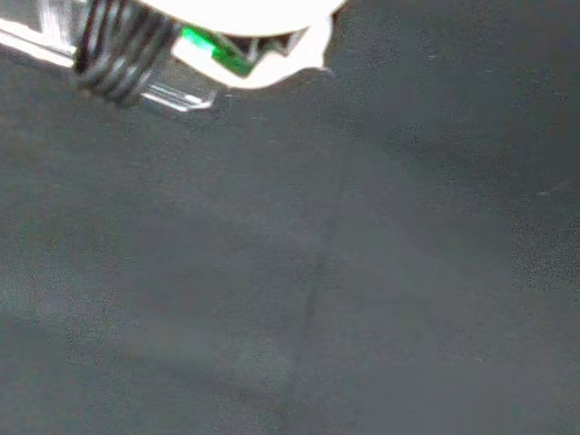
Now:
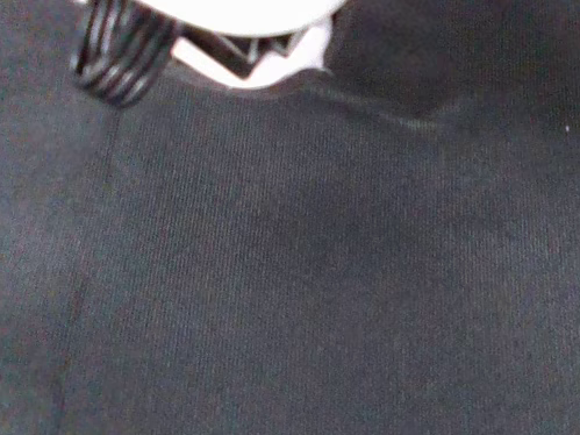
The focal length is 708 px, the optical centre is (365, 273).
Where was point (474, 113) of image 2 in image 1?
[449, 336]
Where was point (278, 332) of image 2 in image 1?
[362, 409]
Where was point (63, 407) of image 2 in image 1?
[280, 419]
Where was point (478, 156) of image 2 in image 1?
[447, 355]
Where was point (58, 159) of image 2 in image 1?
[285, 314]
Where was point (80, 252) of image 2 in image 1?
[291, 357]
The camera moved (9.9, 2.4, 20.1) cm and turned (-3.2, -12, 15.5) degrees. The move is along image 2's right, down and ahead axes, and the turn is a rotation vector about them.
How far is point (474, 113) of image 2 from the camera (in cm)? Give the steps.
Same point in image 1: (449, 336)
Lens distortion: small
Corrected for the turn = (449, 336) rotated by (3.2, 12, -15.5) degrees = (613, 252)
Parallax in x = 613 - 474 = 139 px
Pixels from centre = 613 - 365 = 248 px
Depth = (focal length * move right - pixels from centre * move ahead) / parallax = (708 * 9.9 - 248 * 20.1) / 139 = (7009.2 - 4984.8) / 139 = 2024.4 / 139 = 14.6 cm
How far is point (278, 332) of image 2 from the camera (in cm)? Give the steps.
Same point in image 1: (362, 409)
Lens distortion: small
Corrected for the turn = (362, 409) rotated by (3.2, 12, -15.5) degrees = (542, 347)
Parallax in x = 542 - 278 = 264 px
Pixels from centre = 542 - 365 = 177 px
Depth = (focal length * move right - pixels from centre * move ahead) / parallax = (708 * 9.9 - 177 * 20.1) / 264 = (7009.2 - 3557.7) / 264 = 3451.5 / 264 = 13.1 cm
